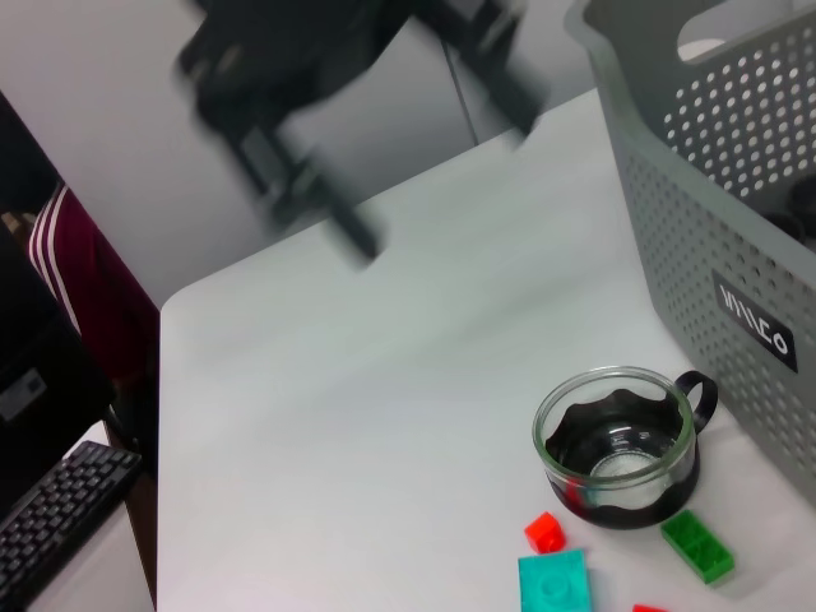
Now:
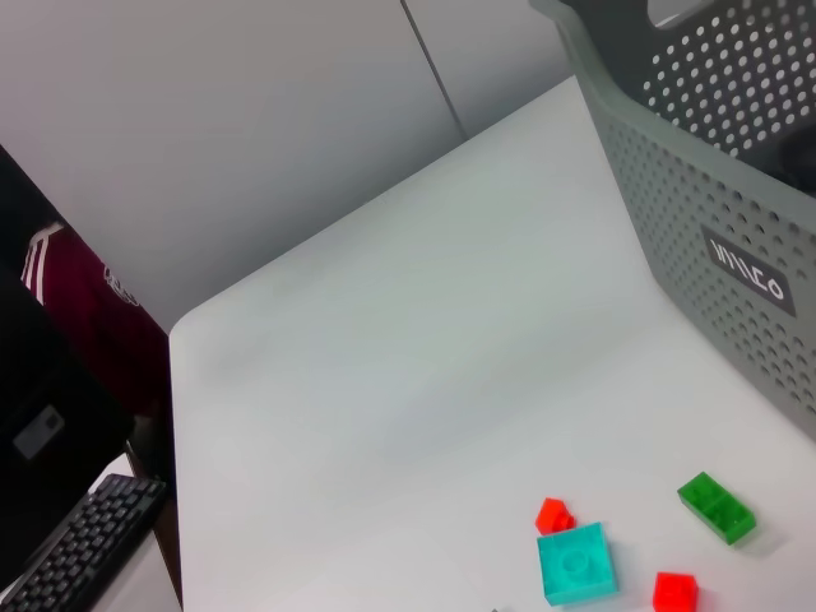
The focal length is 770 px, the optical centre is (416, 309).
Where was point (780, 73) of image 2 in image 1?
[799, 118]
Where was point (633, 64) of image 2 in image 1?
[657, 97]
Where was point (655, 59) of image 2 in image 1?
[679, 93]
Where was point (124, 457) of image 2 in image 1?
[100, 424]
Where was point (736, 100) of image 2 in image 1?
[753, 140]
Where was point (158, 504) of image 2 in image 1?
[132, 476]
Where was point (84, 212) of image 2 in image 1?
[86, 178]
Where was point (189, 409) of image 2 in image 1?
[176, 389]
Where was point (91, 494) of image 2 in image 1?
[64, 459]
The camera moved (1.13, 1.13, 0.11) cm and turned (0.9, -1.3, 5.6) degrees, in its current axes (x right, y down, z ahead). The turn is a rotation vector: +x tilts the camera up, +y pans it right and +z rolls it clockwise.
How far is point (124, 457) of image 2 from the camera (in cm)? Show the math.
Same point in image 1: (100, 424)
Lens distortion: small
With the camera's turn undone = (100, 424) rotated by (-0.9, 1.3, -5.6) degrees = (133, 465)
Disparity in x = 133 - 124 = 9 px, too small to triangulate
Depth by eye ≈ 97.1 cm
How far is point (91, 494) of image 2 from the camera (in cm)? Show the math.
Same point in image 1: (64, 459)
Lens distortion: small
With the camera's turn undone = (64, 459) rotated by (-0.9, 1.3, -5.6) degrees = (100, 503)
Disparity in x = 100 - 91 = 9 px, too small to triangulate
Depth by eye ≈ 90.3 cm
